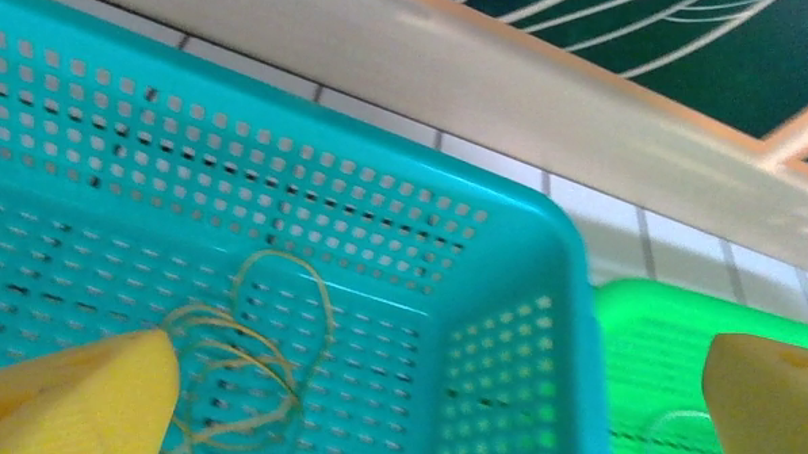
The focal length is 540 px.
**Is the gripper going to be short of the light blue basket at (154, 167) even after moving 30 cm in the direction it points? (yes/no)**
no

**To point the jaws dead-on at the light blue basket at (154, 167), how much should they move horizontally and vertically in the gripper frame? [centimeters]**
left by 14.2 cm, down by 4.9 cm

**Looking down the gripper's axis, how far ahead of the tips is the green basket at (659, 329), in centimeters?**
15.8 cm

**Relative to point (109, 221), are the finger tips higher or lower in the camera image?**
lower

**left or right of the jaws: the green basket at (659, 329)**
right

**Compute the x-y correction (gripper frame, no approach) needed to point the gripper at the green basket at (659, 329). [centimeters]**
right by 12.6 cm, down by 14.3 cm

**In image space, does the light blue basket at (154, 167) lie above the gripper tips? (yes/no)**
yes

